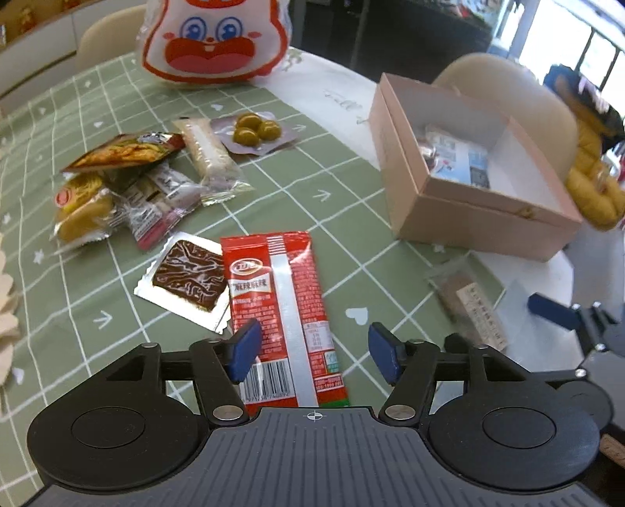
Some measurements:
Point (x=378, y=157) is how far from the camera?
289 millimetres.
Give the depth of point (x=427, y=312) relative to the camera.
199 millimetres.
Taking point (x=300, y=77) as the closer one, how much farther is point (x=486, y=100)?
116 millimetres.
Range to point (x=275, y=362)?
156 millimetres.
camera to point (x=195, y=72) distance pls
315 millimetres.
How far does point (x=203, y=222) lie from the point of view of this shot?
215 millimetres.
